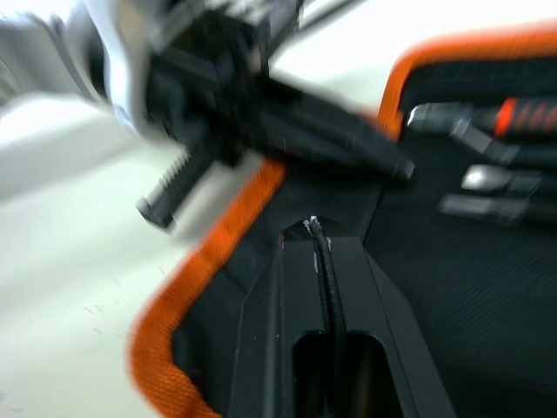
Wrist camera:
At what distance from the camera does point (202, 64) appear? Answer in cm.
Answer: about 11.5 cm
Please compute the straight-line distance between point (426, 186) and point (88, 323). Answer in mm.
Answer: about 146 mm
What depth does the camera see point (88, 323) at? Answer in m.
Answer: about 0.140 m
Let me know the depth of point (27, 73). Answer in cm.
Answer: about 14.5 cm
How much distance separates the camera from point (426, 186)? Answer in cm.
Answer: about 13.2 cm
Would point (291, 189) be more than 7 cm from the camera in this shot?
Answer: yes
